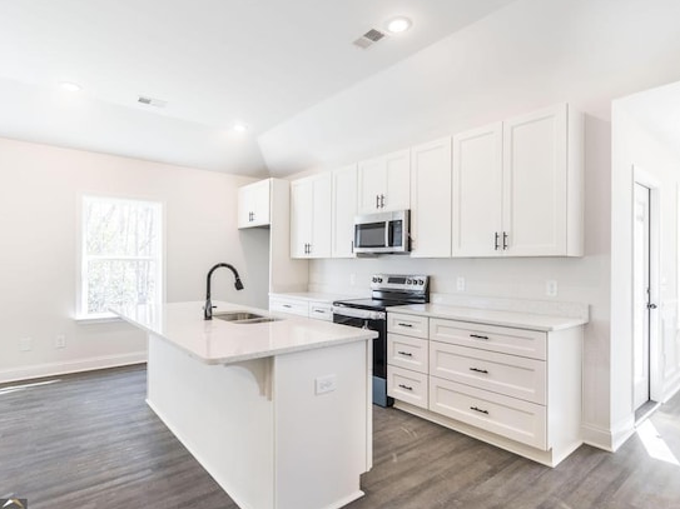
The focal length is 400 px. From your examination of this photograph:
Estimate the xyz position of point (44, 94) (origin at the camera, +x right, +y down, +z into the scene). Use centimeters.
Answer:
(-275, -149, 382)

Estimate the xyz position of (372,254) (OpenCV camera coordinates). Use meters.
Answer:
(0.35, 0.00, 4.29)

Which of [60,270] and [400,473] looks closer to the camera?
[400,473]

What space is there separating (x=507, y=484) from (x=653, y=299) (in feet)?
7.92

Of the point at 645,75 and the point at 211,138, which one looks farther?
the point at 211,138

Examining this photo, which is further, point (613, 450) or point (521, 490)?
point (613, 450)

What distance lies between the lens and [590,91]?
109 inches

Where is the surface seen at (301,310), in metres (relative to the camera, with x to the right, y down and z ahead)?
(-0.44, 0.65, 4.62)

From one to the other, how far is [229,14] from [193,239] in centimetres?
349

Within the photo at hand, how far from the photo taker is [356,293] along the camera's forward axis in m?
4.75

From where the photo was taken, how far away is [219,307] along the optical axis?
11.3 feet

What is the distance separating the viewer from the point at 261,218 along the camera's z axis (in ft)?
17.7

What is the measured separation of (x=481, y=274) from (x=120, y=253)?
423 cm

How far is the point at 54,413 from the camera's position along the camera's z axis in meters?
3.38

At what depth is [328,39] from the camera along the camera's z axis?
9.21 feet

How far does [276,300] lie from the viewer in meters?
5.13

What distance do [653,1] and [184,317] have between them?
339 cm

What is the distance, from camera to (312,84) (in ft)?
11.7

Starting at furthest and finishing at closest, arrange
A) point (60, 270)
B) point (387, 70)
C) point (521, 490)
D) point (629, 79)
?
point (60, 270), point (387, 70), point (629, 79), point (521, 490)

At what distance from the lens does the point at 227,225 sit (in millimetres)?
5805

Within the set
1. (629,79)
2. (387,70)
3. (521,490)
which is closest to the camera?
(521,490)

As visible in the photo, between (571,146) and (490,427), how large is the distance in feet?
6.42

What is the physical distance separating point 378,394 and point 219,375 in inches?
65.1
